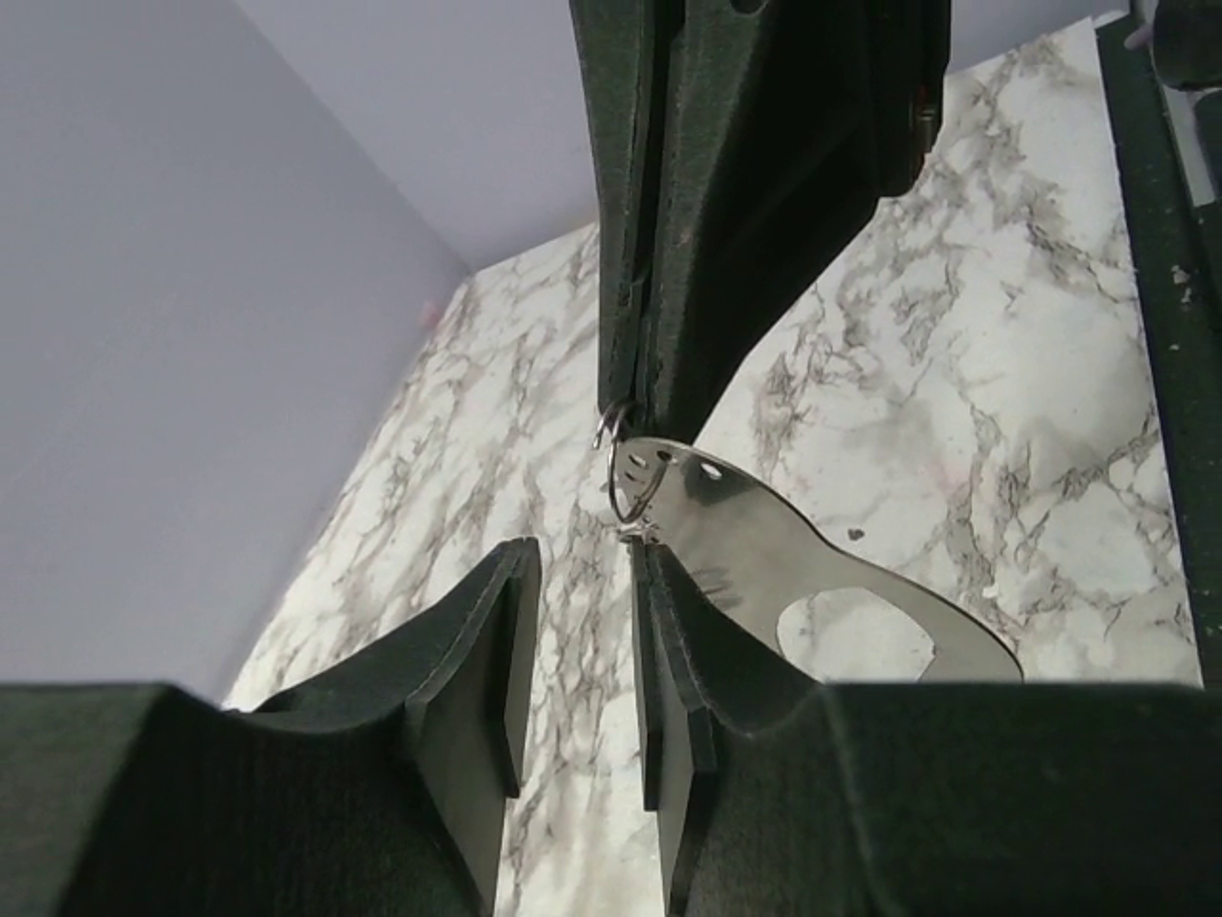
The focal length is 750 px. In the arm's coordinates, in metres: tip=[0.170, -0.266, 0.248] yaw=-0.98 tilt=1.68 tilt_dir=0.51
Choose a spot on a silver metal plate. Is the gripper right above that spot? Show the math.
Silver metal plate: pixel (749, 549)
Where the gripper would land: (939, 895)
Offset right in the picture ≈ 0.025 m (measured parallel to the ground, though from here the point appears left of the landing spot)
Offset up in the picture ≈ 0.011 m
Picture right, in the arm's axes = (cos(yaw), sin(yaw)) = (cos(-0.98), sin(-0.98)) = (0.557, -0.830)
Picture up, in the arm's axes = (-sin(yaw), cos(yaw)) = (0.830, 0.557)
Move = offset right × picture right + offset up × picture up = 0.025 × (0.557, -0.830) + 0.011 × (0.830, 0.557) = (0.023, -0.015) m
Goal = tip + move = (0.170, -0.266) + (0.023, -0.015) = (0.193, -0.281) m
Length of the move = √(0.023² + (-0.015)²) = 0.027 m
Lined up (within 0.02 m)? 0.027 ≥ 0.02, so no
